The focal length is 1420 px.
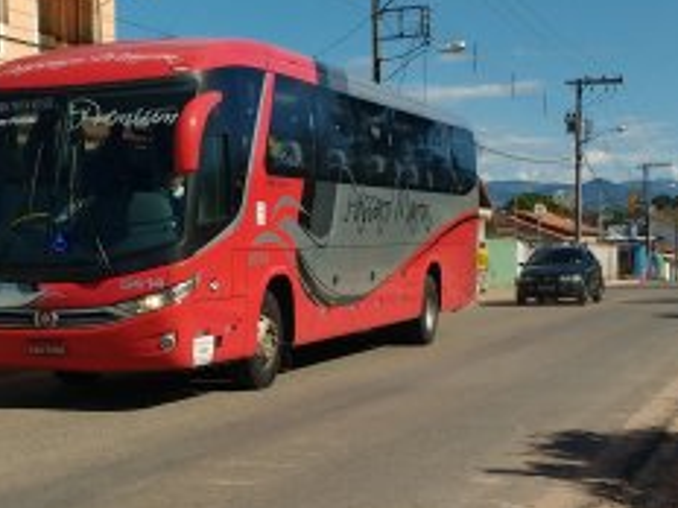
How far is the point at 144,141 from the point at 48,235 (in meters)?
1.29

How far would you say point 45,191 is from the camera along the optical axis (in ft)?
44.5

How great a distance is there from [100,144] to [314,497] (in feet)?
18.4

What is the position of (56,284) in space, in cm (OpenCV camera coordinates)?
(-266, 29, 1322)

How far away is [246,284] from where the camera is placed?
14595 mm

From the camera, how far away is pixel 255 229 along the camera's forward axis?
48.5 feet

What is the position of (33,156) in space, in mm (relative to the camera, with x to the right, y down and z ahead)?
(-2980, -963, 13688)

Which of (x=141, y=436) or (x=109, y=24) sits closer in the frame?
(x=141, y=436)

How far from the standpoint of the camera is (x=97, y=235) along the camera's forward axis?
524 inches

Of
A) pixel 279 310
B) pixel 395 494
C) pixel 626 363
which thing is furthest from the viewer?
pixel 626 363

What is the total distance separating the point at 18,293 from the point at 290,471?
4.46 meters

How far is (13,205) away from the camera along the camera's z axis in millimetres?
13662

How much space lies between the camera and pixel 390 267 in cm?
1995

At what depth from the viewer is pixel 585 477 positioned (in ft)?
33.5

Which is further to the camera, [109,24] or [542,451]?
[109,24]

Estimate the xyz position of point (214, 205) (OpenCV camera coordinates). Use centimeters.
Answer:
(-121, -47, 1382)

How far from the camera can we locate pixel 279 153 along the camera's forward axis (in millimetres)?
15560

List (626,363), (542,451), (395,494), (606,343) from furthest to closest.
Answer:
(606,343) → (626,363) → (542,451) → (395,494)

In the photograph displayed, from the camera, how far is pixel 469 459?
420 inches

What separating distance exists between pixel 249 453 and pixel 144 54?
16.3ft

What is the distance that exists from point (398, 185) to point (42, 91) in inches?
294

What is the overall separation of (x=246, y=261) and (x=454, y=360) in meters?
5.30
